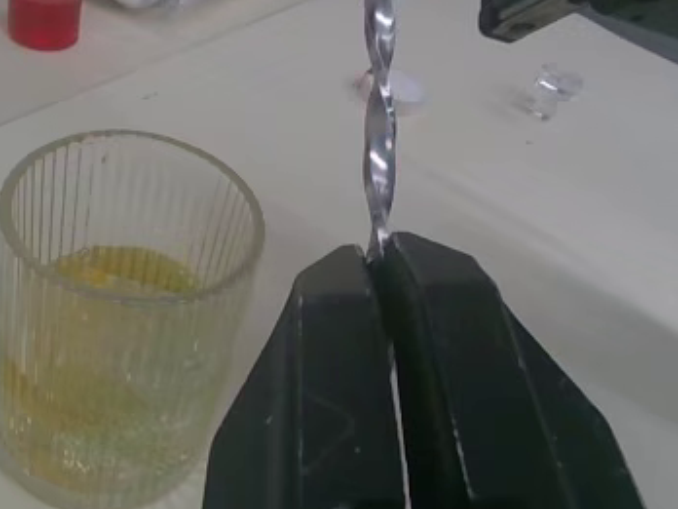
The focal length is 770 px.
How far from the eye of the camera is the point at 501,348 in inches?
2.75

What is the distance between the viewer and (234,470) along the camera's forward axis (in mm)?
64

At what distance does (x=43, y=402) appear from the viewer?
201 mm

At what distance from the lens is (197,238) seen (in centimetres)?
22.5

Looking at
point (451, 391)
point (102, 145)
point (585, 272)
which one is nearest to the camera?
point (451, 391)

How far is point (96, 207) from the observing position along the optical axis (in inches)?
8.79

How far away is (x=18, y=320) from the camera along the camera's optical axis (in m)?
0.19

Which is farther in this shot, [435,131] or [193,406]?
[435,131]

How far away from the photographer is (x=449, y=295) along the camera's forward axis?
0.07 meters

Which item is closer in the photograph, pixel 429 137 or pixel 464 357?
pixel 464 357

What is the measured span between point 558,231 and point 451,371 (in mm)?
353

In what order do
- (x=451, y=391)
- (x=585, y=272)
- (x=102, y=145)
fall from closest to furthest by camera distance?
1. (x=451, y=391)
2. (x=102, y=145)
3. (x=585, y=272)

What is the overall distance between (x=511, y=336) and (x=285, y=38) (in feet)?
1.46

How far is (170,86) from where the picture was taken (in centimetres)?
41.6

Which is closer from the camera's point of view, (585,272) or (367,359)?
(367,359)

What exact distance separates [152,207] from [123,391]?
2.27 inches

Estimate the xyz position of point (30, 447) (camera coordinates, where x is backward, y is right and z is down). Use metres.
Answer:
(-0.215, -0.086, 0.054)

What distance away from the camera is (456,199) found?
0.40 m

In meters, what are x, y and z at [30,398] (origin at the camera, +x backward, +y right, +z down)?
(-0.203, -0.082, 0.038)

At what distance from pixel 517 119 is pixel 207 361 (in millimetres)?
332

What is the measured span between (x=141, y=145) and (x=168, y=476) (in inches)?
3.99

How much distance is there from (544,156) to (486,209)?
0.08 metres

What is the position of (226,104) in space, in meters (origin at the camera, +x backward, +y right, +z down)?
(-0.417, -0.062, -0.083)
